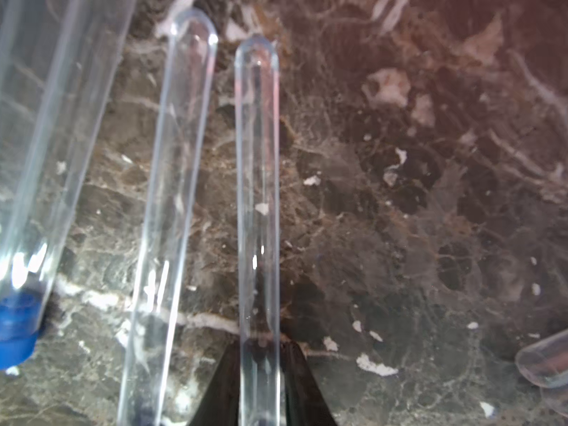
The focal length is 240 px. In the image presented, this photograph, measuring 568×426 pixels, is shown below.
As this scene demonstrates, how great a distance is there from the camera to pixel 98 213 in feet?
0.258

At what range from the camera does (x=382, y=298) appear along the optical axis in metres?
0.100

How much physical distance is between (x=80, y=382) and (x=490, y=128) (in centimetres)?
18.2

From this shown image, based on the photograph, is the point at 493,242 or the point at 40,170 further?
the point at 493,242

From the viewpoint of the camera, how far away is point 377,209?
3.72 inches

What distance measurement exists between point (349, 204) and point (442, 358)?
0.077m

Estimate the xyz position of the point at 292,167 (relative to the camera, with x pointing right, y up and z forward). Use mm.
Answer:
(3, 15, 87)

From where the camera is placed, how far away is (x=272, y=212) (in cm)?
8.8

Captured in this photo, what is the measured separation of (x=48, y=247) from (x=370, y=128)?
12.1 cm

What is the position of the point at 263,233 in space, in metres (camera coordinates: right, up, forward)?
(-0.008, -0.007, 0.088)

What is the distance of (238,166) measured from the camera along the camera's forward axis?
84 millimetres

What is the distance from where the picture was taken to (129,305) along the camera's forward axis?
3.33 inches

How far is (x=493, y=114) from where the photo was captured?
3.79 inches

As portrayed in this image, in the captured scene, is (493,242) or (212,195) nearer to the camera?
(212,195)

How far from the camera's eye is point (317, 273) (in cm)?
9.4

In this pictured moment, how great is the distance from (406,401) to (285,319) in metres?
0.067

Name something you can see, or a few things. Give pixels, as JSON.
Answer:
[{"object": "slim clear plastic test tube", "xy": [257, 184]}]
